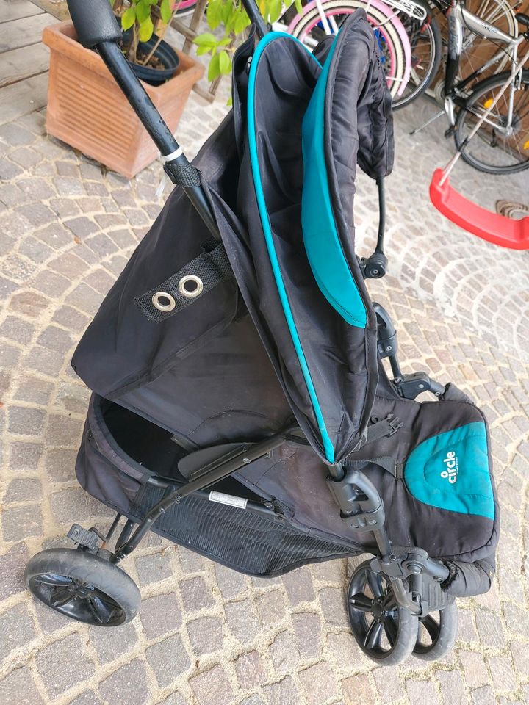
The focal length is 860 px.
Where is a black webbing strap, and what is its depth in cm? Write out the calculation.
Location: (186, 285)
Endpoints: (144, 313), (227, 258)
Apparent size = √((227 - 144)² + (313 - 258)²) = 100 px
Real size ≈ 13.0 cm
Depth = focal length · real size / apparent size = 860 · 13.0 / 100 = 111.8 cm
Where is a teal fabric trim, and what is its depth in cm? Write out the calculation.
Location: (271, 243)
Endpoints: (259, 43), (330, 460)
Apparent size = √((330 - 259)² + (460 - 43)²) = 423 px
Real size ≈ 53.8 cm
Depth = focal length · real size / apparent size = 860 · 53.8 / 423 = 109.4 cm
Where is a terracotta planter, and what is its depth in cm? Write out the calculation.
Location: (106, 104)
Endpoints: (50, 73), (173, 131)
Apparent size = √((173 - 50)² + (131 - 73)²) = 136 px
Real size ≈ 35.3 cm
Depth = focal length · real size / apparent size = 860 · 35.3 / 136 = 223.2 cm
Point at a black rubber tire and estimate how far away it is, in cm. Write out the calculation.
Location: (89, 576)
Endpoints: (27, 565), (140, 604)
Apparent size = √((140 - 27)² + (604 - 565)²) = 120 px
Real size ≈ 19.3 cm
Depth = focal length · real size / apparent size = 860 · 19.3 / 120 = 138.3 cm
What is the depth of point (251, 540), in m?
1.51
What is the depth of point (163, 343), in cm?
119.5
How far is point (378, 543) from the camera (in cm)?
139.3
